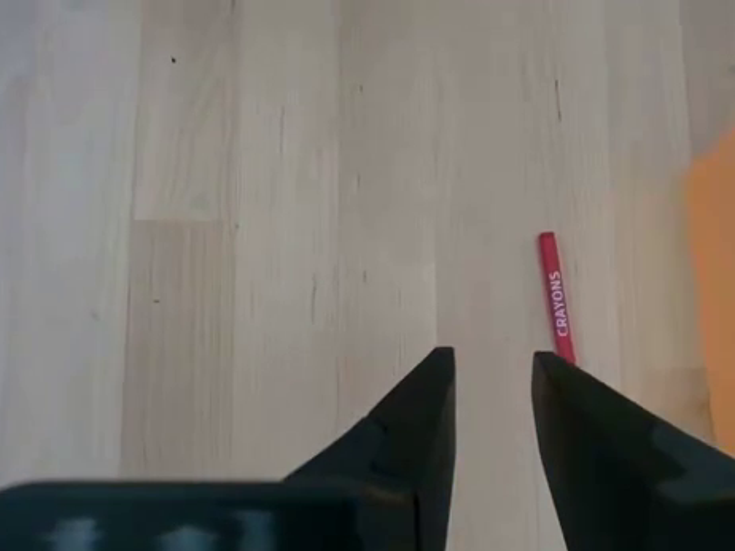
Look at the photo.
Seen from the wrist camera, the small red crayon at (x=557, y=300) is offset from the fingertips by 47 mm right.
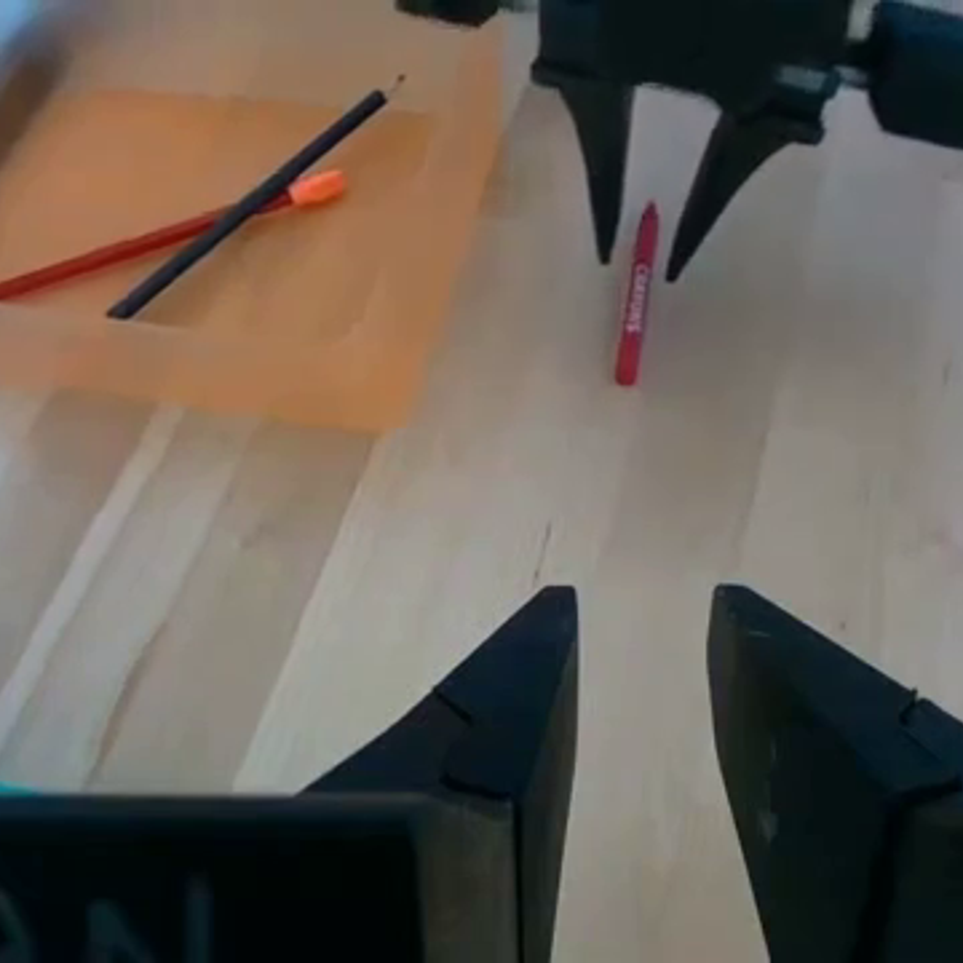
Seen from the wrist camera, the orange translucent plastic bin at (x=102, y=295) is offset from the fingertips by 210 mm left.
